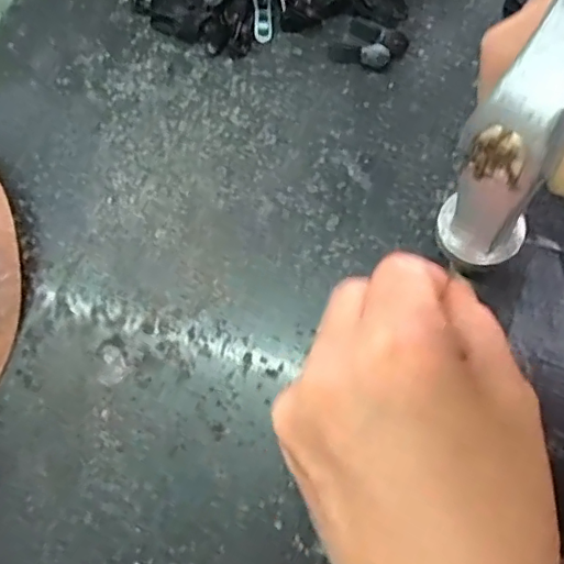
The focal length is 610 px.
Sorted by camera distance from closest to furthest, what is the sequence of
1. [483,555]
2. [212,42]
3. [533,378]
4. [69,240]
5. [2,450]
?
[483,555] → [533,378] → [2,450] → [69,240] → [212,42]

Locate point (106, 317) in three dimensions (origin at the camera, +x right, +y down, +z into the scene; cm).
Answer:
(-6.7, 1.3, 23.8)

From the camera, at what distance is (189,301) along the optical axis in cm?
23.7

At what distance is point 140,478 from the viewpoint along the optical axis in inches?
8.60

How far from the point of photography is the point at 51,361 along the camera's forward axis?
0.235 m

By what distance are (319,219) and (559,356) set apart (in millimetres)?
101

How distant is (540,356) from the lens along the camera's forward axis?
20.4 centimetres

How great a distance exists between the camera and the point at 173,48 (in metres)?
0.277

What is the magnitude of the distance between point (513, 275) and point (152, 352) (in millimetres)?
136

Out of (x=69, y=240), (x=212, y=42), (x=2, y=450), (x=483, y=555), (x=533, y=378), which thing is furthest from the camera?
(x=212, y=42)

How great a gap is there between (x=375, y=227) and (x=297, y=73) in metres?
0.083

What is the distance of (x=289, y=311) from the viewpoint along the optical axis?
23.2cm

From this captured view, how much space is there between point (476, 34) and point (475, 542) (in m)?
0.216

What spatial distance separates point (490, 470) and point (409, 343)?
0.114ft

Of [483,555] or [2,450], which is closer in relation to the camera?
[483,555]

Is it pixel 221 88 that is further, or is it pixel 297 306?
pixel 221 88

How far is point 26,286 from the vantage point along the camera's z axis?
0.801ft

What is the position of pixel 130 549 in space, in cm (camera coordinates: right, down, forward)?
(-5.0, 8.7, 21.1)

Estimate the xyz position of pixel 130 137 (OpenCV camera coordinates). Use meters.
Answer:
(-0.066, -0.063, 0.263)

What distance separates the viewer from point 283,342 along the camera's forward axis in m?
0.228

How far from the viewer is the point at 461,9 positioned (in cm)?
27.1

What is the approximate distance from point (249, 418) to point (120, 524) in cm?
5.4
